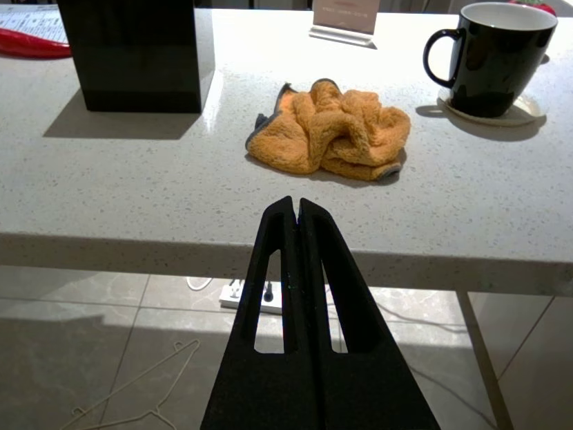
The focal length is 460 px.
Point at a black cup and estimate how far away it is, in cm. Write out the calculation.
Pixel: (495, 56)
Edges: (441, 30), (532, 76)
Apparent size = sqrt((532 - 441)^2 + (76 - 30)^2) = 102 px
True size ≈ 10.6 cm
Depth = focal length * true size / apparent size = 460 * 10.6 / 102 = 47.8 cm
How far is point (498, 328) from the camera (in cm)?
112.5
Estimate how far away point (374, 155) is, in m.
0.407
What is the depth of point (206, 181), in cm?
41.2
